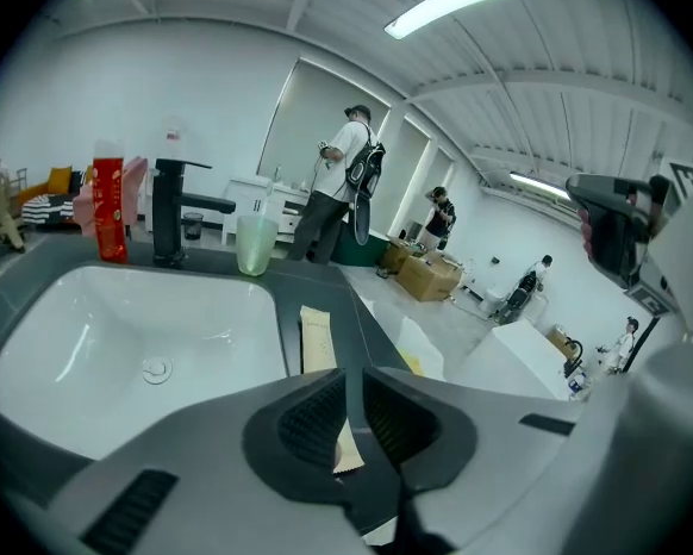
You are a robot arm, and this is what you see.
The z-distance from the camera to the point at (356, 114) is 1.31 m.
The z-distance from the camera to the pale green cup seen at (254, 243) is 0.31 m.
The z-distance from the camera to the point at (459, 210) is 3.89 m.
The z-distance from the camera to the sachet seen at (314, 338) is 0.24 m.
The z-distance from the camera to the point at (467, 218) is 4.16 m.
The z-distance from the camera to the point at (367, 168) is 1.42 m.
